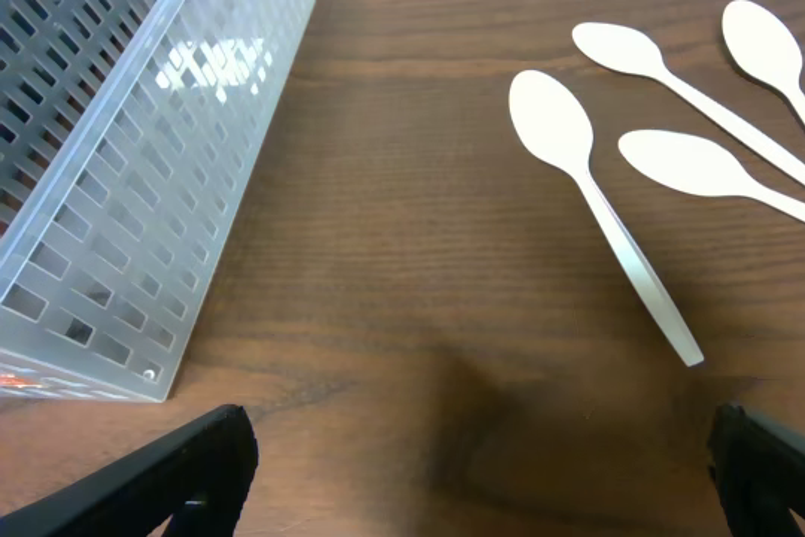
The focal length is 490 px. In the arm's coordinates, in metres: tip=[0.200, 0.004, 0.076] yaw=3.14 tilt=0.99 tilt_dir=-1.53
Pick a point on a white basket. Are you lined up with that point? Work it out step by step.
White basket: at (127, 161)
Spot straight below the gripper: (489, 498)
Gap right in the image ≈ -0.125 m
Gap up in the image ≈ 0.100 m
Image right, in the arm's axes = (cos(yaw), sin(yaw)) = (cos(3.14), sin(3.14)) = (-1.000, 0.002)
Image up, in the arm's axes = (-sin(yaw), cos(yaw)) = (-0.002, -1.000)
Move = gap right · image right + gap up · image up = -0.125 · (-1.000, 0.002) + 0.100 · (-0.002, -1.000) = (0.125, -0.100) m
New position = tip + move = (0.200, 0.004) + (0.125, -0.100) = (0.325, -0.096) m
Distance to move = √(0.125² + (-0.100)²) = 0.160 m
Lined up (within 0.02 m)? 0.160 ≥ 0.02, so no
